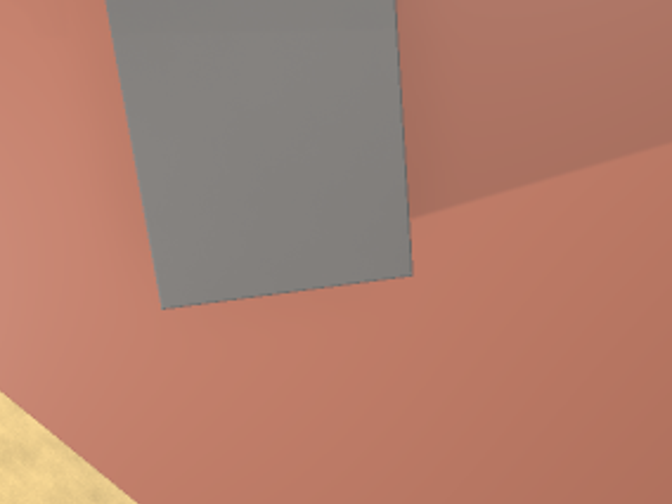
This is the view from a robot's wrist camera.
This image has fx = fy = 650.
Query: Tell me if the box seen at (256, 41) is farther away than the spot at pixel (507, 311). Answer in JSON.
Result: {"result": false}
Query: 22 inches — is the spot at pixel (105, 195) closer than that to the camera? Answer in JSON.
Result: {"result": true}
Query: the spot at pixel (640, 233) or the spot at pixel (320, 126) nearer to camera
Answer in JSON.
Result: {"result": "spot at pixel (320, 126)"}
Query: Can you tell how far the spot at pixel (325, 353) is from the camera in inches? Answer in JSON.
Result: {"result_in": 11.5}
